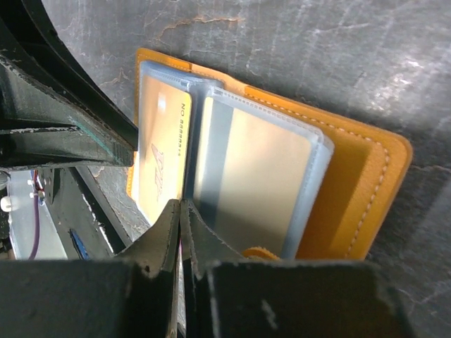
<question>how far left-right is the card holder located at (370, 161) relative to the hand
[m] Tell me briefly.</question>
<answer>For the card holder located at (370, 161): 0.056 meters right.</answer>
